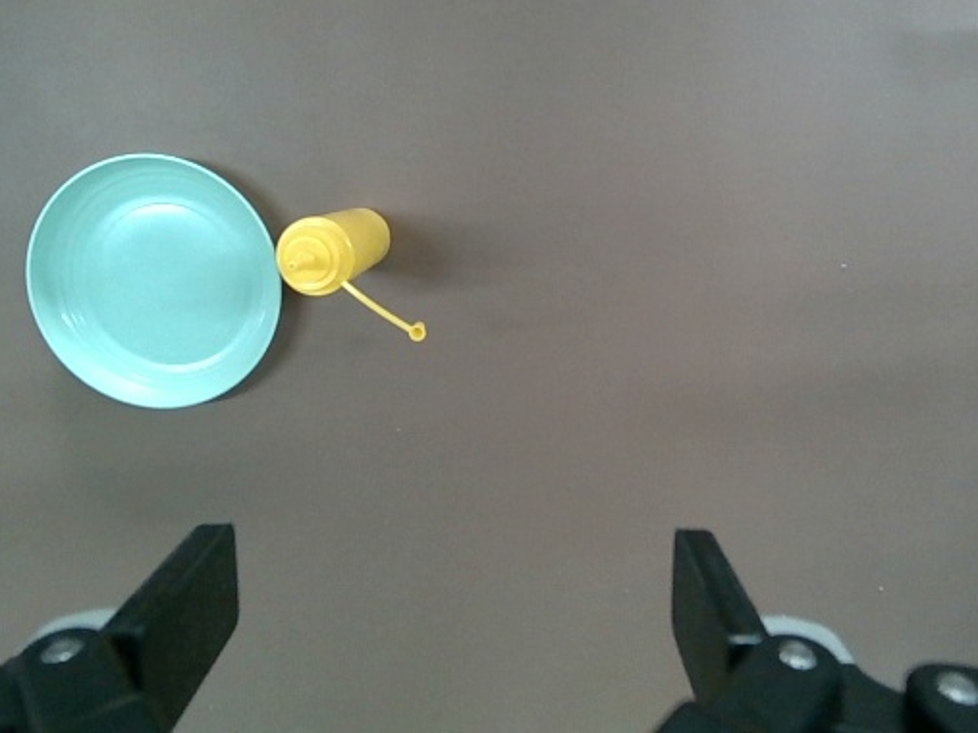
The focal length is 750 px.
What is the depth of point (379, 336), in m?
0.600
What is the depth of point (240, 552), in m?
0.631
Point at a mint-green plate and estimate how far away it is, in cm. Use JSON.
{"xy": [151, 274], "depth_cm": 59.1}
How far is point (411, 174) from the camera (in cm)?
58.0
